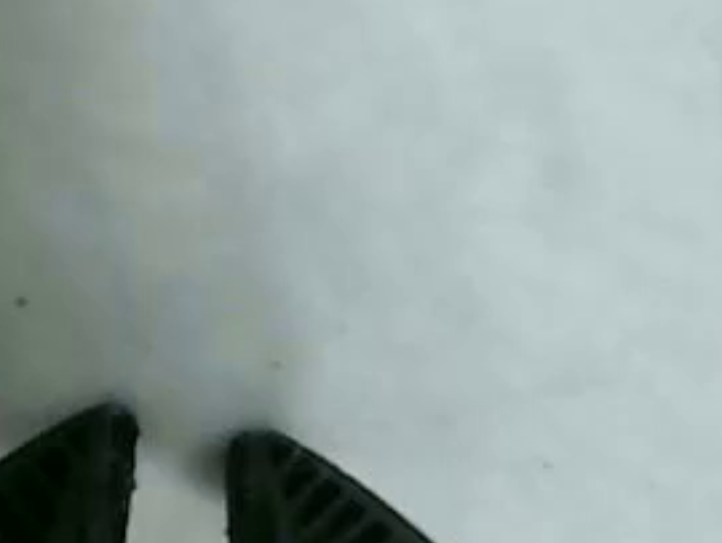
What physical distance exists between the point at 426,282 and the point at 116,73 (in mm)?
39

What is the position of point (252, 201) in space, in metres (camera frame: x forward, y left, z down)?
(0.124, 0.011, -0.007)

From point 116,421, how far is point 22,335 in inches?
0.57

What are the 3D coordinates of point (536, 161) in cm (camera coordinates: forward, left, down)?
(12.2, -1.7, -1.1)

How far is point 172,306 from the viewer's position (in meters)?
0.131

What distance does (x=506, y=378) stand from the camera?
137mm

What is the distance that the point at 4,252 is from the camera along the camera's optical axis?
12.7 cm

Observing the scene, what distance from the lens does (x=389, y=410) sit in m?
0.140

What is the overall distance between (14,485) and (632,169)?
0.068 meters

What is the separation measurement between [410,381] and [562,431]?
19 millimetres

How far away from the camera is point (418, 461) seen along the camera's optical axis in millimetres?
145

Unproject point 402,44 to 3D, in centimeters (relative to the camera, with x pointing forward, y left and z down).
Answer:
(11.4, -0.4, -2.1)

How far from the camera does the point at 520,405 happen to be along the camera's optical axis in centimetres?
14.0

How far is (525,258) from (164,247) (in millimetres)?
38

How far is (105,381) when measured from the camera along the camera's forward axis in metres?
0.137

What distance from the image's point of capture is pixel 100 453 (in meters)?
0.122

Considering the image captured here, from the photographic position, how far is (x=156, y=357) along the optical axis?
13.5cm

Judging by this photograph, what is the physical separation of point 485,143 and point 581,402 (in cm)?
3.6
